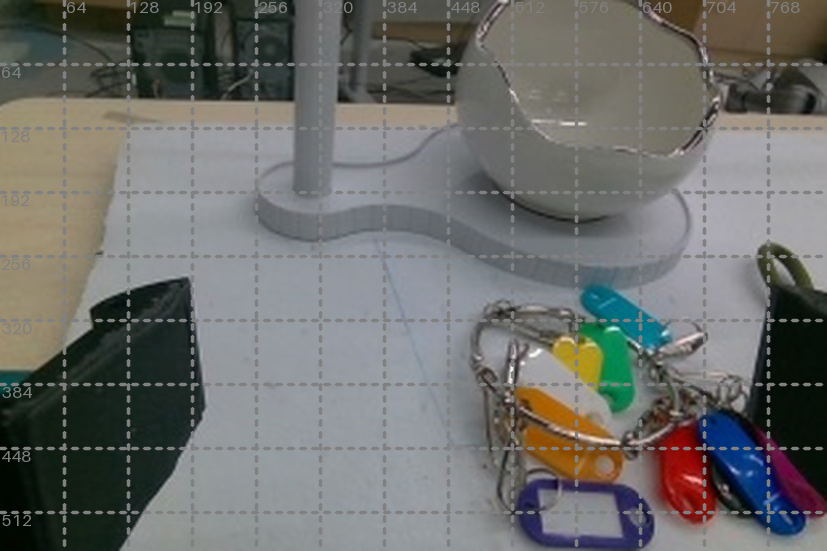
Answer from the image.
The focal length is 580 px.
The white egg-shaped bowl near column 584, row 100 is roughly 12.9 centimeters across.
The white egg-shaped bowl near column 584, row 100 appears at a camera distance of 35.5 centimeters.
